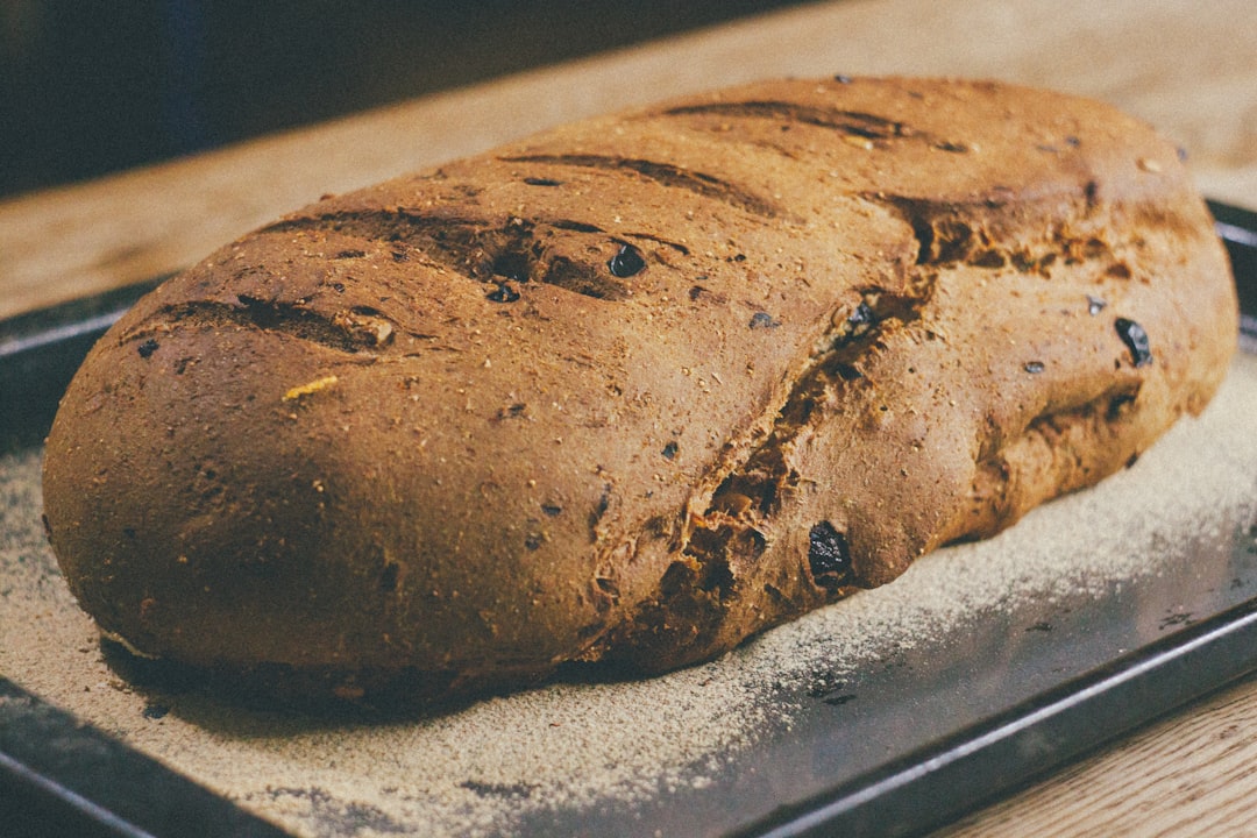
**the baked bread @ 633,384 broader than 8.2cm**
Yes

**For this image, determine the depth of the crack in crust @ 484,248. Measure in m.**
Looks like 0.450m.

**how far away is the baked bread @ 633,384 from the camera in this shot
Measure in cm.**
Roughly 42.6cm from the viewpoint.

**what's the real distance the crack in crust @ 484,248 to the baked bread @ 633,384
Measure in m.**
~0.050m

